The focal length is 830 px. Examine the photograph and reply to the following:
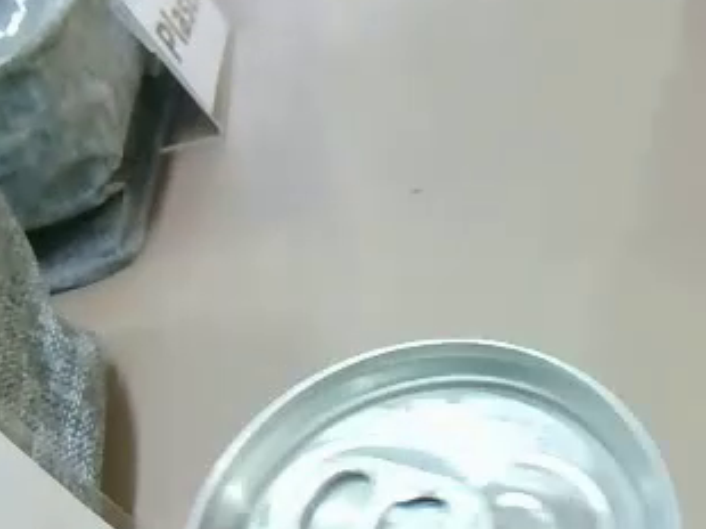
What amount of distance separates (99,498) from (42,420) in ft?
0.091

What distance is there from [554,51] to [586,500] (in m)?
0.354

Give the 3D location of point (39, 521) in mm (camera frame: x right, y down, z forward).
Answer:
(-79, 60, 188)

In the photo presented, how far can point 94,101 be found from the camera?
1.024ft

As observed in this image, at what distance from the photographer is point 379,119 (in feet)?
1.255

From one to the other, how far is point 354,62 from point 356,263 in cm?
15.9

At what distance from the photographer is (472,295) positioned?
28.8 centimetres

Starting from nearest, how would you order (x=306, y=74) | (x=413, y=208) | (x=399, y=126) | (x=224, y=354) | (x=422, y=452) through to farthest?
(x=422, y=452)
(x=224, y=354)
(x=413, y=208)
(x=399, y=126)
(x=306, y=74)

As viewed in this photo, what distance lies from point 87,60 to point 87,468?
0.165 metres

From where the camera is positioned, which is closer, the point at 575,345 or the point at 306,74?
the point at 575,345

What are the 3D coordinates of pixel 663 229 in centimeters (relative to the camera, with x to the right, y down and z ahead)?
(11.6, -1.5, 29.6)

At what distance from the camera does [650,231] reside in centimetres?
29.6

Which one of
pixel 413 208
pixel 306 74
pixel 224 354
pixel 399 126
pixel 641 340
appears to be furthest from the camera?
pixel 306 74

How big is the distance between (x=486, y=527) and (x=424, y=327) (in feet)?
0.634

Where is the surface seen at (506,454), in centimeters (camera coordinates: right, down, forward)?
(1.8, 2.2, 9.3)

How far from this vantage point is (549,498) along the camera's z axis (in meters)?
0.088

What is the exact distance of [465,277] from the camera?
0.968ft

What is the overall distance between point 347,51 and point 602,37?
13.5 cm

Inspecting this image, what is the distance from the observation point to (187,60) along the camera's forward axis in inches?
15.44

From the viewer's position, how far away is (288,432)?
100 mm

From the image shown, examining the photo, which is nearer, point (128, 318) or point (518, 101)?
point (128, 318)

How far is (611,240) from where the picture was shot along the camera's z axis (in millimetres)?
296
